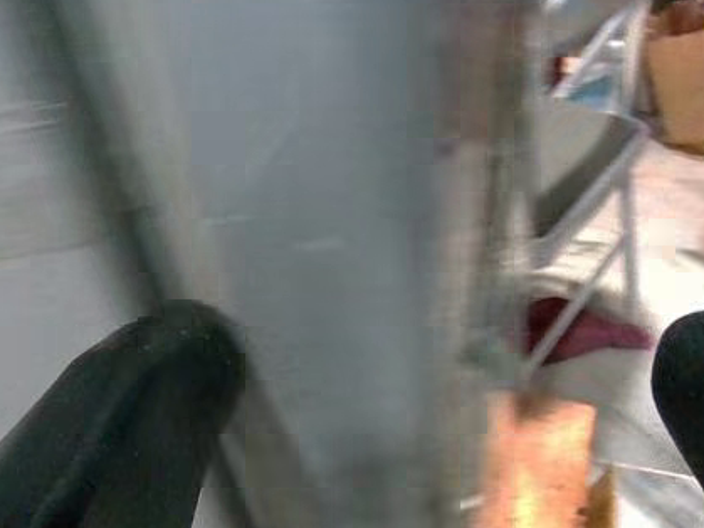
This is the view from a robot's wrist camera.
the point at (153,182) compared to the point at (625,522), nearer: the point at (153,182)
the point at (284,180) distance from the point at (625,522): 0.899 metres
the point at (677,375) depth from viewpoint: 0.091 metres
